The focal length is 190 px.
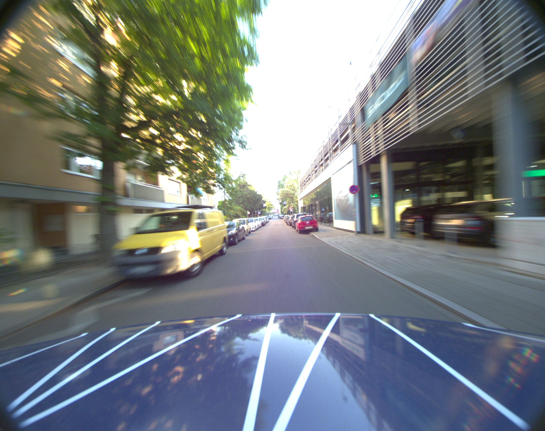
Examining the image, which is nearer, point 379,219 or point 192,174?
point 192,174

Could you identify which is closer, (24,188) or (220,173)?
(24,188)

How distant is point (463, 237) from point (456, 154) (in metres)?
8.59

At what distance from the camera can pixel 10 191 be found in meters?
6.53

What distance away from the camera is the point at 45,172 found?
811 cm

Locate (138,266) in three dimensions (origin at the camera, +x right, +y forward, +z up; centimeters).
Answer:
(-303, 428, -110)

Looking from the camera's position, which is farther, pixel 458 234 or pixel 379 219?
pixel 379 219

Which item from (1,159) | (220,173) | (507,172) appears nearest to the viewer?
(507,172)

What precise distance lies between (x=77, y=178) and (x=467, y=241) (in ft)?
55.2

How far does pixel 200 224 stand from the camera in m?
6.30

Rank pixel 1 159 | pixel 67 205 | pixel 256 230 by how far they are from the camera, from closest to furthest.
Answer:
pixel 1 159
pixel 67 205
pixel 256 230

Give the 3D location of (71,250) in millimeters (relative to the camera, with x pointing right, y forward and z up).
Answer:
(-9522, 9030, -1562)

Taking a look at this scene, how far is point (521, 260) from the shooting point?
148 inches

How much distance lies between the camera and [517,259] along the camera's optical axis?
12.5ft

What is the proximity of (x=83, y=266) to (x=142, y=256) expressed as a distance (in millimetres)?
4769

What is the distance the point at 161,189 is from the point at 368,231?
16.2m

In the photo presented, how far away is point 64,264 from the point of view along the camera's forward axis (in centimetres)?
749

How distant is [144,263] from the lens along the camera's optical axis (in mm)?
4429

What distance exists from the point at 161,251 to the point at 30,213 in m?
9.59

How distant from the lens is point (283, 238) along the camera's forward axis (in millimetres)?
13643

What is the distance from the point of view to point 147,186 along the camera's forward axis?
1580cm

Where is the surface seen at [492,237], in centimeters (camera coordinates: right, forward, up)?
(740, 645, -67)

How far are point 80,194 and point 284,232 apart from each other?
1415 cm
